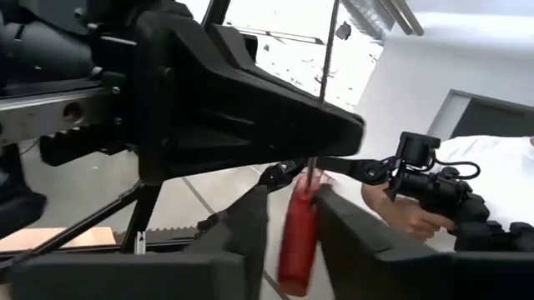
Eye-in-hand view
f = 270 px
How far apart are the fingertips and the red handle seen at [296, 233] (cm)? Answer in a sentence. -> The fingertips are 1.6 centimeters from the red handle seen at [296, 233].
